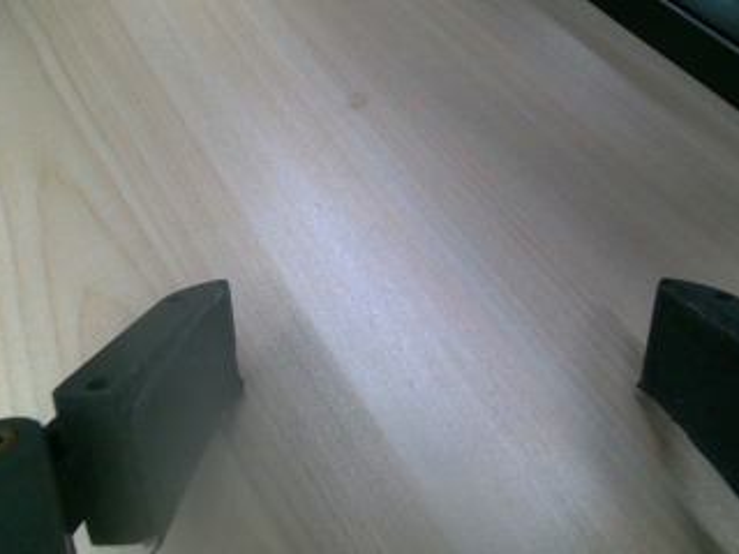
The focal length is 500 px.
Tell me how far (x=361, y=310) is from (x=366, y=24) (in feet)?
0.32

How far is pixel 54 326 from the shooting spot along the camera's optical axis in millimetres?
110

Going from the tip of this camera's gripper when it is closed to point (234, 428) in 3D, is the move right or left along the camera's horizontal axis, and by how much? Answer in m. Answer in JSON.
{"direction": "left", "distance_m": 0.041}

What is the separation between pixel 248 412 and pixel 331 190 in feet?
0.18

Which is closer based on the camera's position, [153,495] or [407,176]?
[153,495]

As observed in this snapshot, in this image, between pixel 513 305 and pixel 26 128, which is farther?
pixel 26 128

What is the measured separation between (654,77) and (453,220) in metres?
0.08

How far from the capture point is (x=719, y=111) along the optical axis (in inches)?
5.12

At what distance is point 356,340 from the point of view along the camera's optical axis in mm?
105

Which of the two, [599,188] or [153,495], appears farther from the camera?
[599,188]

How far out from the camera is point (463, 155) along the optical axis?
12.8 cm

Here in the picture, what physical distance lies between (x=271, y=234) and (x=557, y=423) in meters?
0.07

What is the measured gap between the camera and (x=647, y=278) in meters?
0.11

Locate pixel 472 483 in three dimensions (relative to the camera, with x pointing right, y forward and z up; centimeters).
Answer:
(1.9, 9.0, -3.8)

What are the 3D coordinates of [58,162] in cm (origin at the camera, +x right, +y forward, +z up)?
(-8.0, 13.3, 3.0)

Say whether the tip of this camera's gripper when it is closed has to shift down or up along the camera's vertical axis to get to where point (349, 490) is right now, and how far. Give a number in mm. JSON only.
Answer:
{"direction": "down", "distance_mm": 32}

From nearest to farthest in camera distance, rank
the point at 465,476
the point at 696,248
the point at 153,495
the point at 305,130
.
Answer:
the point at 153,495 < the point at 465,476 < the point at 696,248 < the point at 305,130

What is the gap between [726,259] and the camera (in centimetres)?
10.9

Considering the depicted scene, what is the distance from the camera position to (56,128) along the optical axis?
0.457 ft

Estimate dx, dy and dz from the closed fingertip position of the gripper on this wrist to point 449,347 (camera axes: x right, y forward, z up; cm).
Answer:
(0.2, -0.9, -0.8)

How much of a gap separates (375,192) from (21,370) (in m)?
0.08

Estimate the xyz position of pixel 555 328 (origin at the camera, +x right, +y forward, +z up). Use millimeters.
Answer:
(39, 104, -11)

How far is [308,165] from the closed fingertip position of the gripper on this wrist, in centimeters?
4.9

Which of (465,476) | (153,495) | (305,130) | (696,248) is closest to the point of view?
(153,495)

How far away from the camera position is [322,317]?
10.8 cm

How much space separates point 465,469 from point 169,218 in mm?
88

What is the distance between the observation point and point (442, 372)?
101 mm
